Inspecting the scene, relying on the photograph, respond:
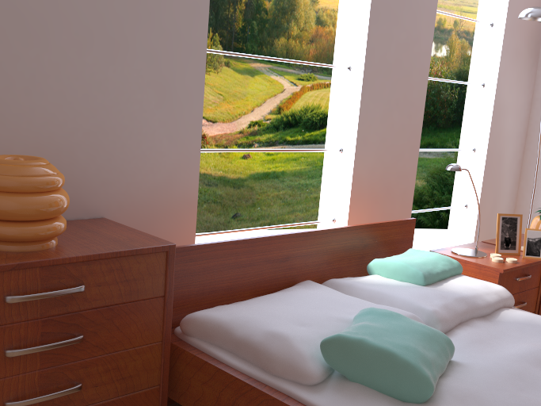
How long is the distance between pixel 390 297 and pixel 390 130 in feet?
3.57

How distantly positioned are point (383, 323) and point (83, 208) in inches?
41.1

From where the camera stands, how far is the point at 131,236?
2153 mm

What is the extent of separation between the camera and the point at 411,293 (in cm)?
257

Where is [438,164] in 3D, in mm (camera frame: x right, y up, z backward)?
(1477, 337, -6144)

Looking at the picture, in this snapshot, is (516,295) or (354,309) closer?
(354,309)

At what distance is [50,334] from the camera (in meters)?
1.88

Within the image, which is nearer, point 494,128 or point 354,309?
point 354,309

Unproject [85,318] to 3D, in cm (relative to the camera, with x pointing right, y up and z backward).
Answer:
(-51, -32, -194)

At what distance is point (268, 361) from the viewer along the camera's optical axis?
1.99 meters

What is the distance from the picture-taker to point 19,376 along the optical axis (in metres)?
1.84

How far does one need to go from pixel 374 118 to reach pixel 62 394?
1.96 m

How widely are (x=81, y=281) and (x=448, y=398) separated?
105cm

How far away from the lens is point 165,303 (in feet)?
6.94

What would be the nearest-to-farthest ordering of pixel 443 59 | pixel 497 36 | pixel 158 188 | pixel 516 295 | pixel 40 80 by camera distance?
pixel 40 80 → pixel 158 188 → pixel 516 295 → pixel 497 36 → pixel 443 59

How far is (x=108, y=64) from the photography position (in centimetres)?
231

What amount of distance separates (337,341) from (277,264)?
0.76m

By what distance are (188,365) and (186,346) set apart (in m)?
0.07

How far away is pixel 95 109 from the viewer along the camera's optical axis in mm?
2308

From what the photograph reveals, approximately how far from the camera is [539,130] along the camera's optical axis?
14.1 feet

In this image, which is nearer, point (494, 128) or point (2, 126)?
point (2, 126)

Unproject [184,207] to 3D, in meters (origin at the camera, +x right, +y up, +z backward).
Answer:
(-0.32, -0.02, -2.62)

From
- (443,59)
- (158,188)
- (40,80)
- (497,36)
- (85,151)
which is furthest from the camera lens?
(443,59)
